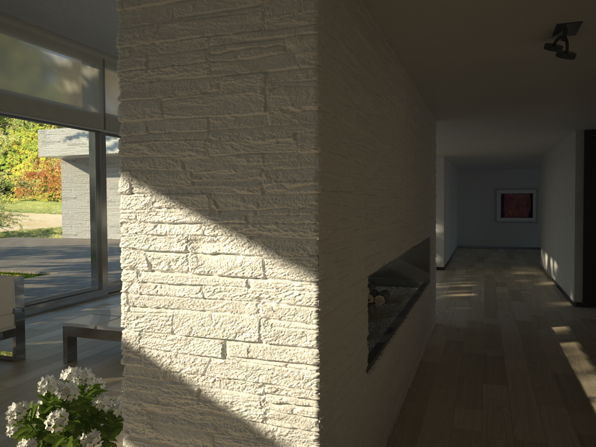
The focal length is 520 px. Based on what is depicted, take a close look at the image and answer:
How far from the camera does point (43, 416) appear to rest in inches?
71.2

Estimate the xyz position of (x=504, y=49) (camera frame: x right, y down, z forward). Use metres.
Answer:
(1.05, -0.85, 2.62)

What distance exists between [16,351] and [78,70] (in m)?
3.50

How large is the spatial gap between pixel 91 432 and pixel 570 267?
5.75 meters

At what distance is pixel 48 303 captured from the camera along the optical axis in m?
5.65

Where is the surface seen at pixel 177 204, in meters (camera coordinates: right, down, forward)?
(-0.38, -0.04, 1.63)

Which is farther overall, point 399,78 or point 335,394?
point 399,78

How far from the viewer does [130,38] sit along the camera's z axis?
1675 millimetres

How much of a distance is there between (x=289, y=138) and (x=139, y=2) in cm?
69

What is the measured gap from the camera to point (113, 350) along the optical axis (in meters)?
4.16

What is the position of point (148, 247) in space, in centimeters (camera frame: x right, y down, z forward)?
(-49, 10, 167)

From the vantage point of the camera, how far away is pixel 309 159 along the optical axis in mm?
1483

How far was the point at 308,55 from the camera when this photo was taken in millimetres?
1470

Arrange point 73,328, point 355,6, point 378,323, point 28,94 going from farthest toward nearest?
point 28,94 > point 73,328 > point 378,323 > point 355,6

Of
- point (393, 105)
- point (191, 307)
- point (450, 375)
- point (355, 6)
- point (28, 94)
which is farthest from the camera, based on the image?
point (28, 94)

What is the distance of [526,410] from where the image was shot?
2.92 meters

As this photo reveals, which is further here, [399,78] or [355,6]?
[399,78]

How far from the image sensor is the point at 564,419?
2793mm

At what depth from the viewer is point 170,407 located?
65.5 inches

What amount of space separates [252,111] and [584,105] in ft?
12.0

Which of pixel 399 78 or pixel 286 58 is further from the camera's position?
pixel 399 78

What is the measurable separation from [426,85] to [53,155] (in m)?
4.29

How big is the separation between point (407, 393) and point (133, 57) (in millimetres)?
2510
